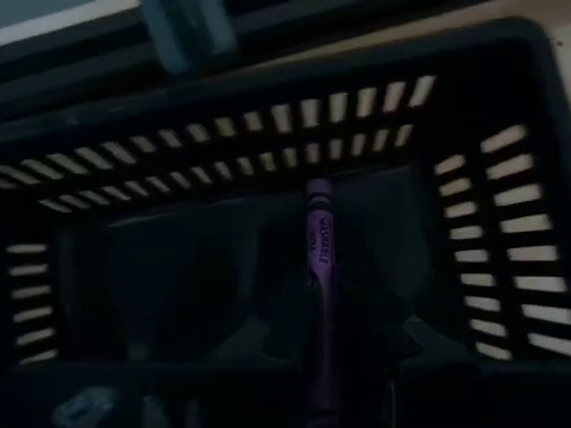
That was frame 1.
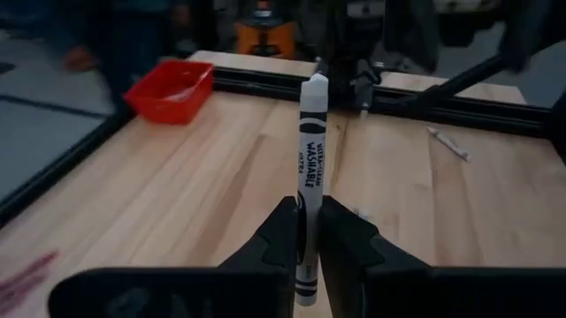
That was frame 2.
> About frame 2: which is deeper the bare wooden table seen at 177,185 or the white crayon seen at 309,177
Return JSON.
{"answer": "bare wooden table"}
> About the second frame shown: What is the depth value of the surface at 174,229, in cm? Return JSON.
{"answer_cm": 35.6}
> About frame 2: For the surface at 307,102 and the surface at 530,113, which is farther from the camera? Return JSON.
{"answer": "surface at 530,113"}
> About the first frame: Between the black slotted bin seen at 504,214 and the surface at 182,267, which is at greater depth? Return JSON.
{"answer": "surface at 182,267"}
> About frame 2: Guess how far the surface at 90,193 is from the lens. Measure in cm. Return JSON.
{"answer_cm": 40.2}
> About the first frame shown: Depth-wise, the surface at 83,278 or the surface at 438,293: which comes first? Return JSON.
{"answer": "surface at 438,293"}
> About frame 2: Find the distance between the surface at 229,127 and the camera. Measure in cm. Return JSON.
{"answer_cm": 50.9}
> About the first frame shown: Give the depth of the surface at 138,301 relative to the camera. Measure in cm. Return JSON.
{"answer_cm": 13.8}
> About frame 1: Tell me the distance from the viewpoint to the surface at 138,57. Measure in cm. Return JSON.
{"answer_cm": 12.0}
